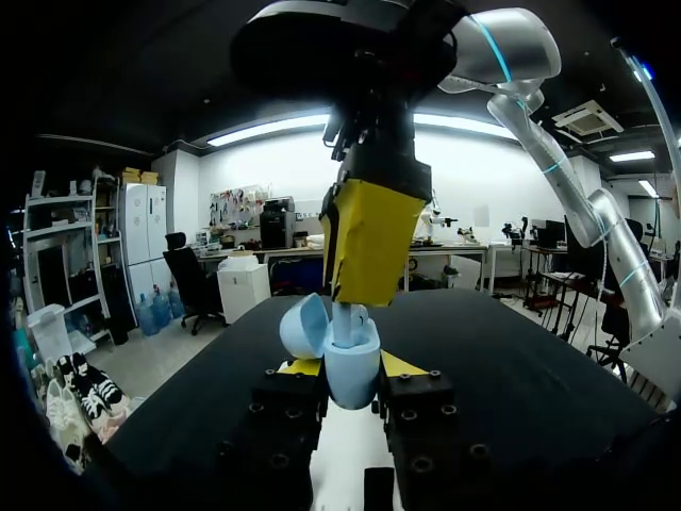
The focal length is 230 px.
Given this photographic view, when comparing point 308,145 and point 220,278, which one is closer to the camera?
point 220,278

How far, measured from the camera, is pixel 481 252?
220.4 centimetres

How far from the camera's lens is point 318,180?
2.976 metres

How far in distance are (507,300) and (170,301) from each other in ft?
14.606

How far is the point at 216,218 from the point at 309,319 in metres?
3.837

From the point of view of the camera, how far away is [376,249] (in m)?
0.066

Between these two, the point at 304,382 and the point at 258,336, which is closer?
the point at 304,382

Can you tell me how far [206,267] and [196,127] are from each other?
2350 mm

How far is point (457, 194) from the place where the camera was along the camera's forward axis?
2.907 meters

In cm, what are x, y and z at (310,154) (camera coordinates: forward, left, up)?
(293.6, 67.0, 165.2)

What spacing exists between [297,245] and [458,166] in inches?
101.29

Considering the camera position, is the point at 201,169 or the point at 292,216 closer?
the point at 292,216

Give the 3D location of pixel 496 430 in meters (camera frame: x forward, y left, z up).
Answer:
(0.157, -0.150, -0.174)

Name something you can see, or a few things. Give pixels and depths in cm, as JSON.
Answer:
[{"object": "case", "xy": [353, 373], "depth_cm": 8.8}, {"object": "pale earbud", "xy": [346, 320], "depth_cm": 9.0}]

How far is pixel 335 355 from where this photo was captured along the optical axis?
8.8cm

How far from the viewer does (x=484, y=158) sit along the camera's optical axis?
2806 mm

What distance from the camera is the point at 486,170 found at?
2.829 meters

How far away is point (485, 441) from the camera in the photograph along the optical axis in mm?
148
